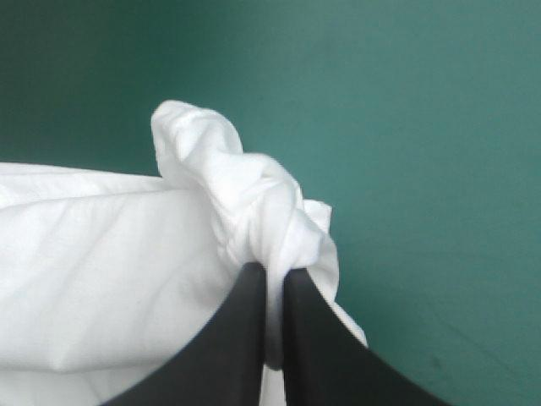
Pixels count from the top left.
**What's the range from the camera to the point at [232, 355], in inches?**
2.9 inches

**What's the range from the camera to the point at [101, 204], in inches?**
7.5 inches

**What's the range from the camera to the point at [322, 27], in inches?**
8.5 inches

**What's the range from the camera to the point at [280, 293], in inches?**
4.2 inches

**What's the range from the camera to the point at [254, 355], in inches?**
3.1 inches

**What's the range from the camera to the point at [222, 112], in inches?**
8.4 inches

